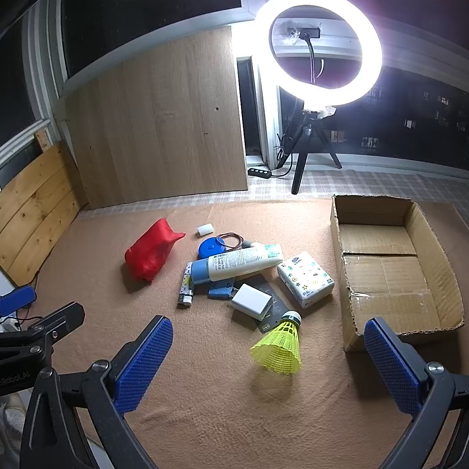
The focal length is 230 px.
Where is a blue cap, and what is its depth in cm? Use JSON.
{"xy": [199, 271], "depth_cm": 33.9}
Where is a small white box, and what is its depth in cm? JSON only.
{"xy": [302, 275], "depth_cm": 32.1}
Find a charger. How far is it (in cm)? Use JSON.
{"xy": [255, 303], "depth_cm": 30.3}
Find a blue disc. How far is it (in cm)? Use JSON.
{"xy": [211, 246], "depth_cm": 39.7}
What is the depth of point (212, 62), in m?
0.357
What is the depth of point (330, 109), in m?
0.436
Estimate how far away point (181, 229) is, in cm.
46.3
